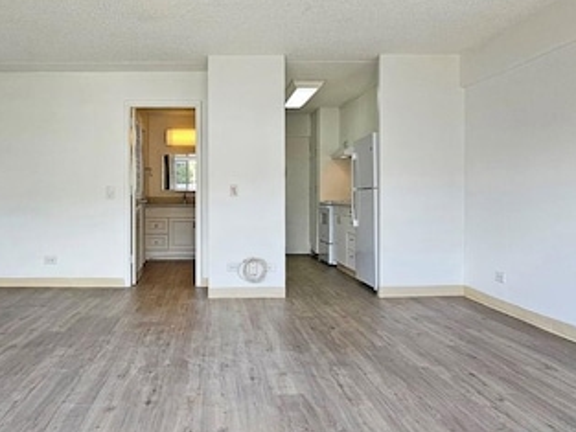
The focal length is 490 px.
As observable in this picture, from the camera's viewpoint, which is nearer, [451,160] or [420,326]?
[420,326]

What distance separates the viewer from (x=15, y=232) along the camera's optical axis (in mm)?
5415

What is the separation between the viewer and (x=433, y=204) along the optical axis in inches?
214

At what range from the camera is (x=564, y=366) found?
3.23 meters

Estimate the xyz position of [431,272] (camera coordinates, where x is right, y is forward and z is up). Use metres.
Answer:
(1.49, 5.43, -0.62)

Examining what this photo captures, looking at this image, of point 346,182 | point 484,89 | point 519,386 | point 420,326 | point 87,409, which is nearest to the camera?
point 87,409

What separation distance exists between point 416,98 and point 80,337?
409 centimetres

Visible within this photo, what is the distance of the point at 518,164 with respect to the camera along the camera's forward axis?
4.56m

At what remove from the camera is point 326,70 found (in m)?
5.77

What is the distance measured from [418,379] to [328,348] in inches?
29.0

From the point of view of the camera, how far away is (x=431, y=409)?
2.48 m

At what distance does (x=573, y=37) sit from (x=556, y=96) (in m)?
0.44

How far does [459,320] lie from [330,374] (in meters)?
1.87

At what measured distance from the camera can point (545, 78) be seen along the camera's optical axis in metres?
4.22

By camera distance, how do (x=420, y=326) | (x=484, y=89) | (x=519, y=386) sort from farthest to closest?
(x=484, y=89) > (x=420, y=326) > (x=519, y=386)

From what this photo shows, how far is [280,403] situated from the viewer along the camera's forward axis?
2.47 metres

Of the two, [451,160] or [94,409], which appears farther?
[451,160]

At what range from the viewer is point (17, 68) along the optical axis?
527cm

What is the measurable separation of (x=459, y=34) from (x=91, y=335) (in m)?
4.14

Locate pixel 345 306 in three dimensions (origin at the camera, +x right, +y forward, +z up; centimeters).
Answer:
(52, 487, -89)

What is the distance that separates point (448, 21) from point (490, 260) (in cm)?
227

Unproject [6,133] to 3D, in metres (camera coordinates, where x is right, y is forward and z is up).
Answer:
(-3.35, 5.39, 0.98)

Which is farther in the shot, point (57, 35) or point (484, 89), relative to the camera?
point (484, 89)
